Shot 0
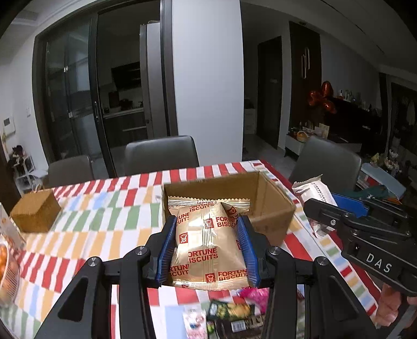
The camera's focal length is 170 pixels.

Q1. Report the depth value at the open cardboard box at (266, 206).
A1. Estimated at 15 in.

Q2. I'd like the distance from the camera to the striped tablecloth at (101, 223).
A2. Its depth is about 17 in.

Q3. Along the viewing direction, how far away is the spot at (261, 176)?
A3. I'd estimate 15 in.

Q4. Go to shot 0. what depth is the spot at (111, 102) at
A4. 119 in, roughly.

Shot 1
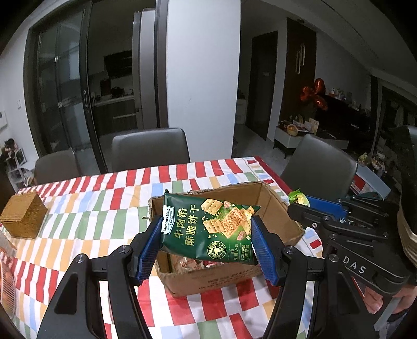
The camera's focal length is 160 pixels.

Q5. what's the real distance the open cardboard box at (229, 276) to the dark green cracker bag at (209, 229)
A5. Just about 7 in.

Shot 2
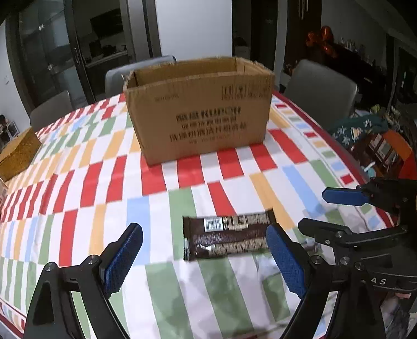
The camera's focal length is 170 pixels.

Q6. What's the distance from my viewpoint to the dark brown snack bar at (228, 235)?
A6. Roughly 8 in.

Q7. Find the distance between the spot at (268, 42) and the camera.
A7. I'd estimate 86 in.

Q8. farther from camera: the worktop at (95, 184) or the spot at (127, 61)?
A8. Looks like the spot at (127, 61).

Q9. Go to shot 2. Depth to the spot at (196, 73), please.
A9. I'd estimate 13 in.

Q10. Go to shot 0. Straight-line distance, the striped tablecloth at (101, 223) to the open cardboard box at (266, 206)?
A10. approx 19 in

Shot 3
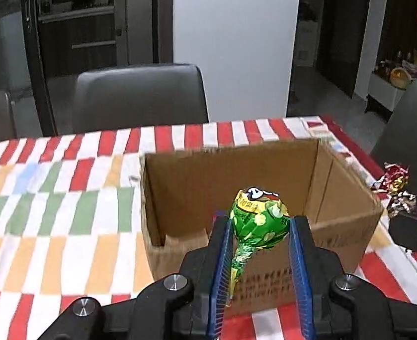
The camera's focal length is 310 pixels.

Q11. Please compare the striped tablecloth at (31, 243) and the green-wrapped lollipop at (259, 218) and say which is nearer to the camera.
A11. I'd say the green-wrapped lollipop.

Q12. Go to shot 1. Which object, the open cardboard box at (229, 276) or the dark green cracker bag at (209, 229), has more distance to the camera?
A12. Looks like the open cardboard box.

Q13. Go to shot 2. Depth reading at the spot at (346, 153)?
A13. Close to 13 in.

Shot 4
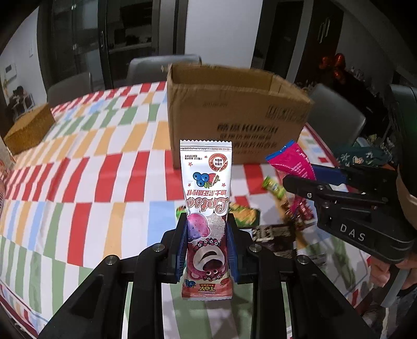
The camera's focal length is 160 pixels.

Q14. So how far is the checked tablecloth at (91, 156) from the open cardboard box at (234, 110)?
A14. Best guess: 12 in.

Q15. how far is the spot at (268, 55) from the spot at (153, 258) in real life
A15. roughly 148 in

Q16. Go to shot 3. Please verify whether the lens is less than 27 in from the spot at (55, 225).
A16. yes

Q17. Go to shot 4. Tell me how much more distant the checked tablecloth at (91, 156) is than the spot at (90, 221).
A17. My estimate is 3 in.

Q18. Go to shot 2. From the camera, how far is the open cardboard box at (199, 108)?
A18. Roughly 10 in.

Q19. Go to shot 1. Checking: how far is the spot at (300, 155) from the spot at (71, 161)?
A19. Somewhere around 46 in.

